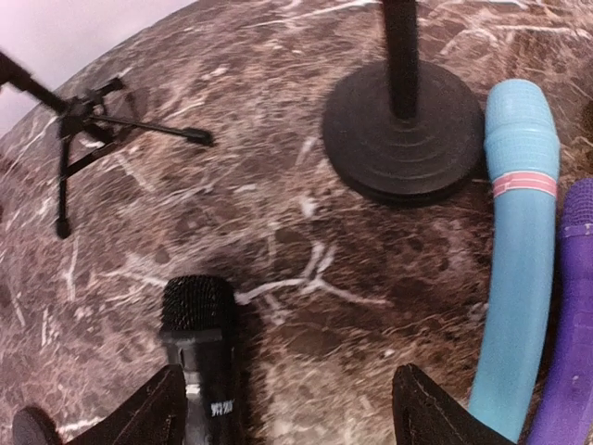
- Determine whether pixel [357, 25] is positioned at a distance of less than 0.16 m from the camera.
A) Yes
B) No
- B
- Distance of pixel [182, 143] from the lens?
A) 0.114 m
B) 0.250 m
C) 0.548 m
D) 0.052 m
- B
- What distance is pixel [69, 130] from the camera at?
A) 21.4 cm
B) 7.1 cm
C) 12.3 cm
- A
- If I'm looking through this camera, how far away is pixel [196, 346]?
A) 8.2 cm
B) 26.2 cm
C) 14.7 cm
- C
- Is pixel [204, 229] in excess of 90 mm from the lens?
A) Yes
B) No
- A
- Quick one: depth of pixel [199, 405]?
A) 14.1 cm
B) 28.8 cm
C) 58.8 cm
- A
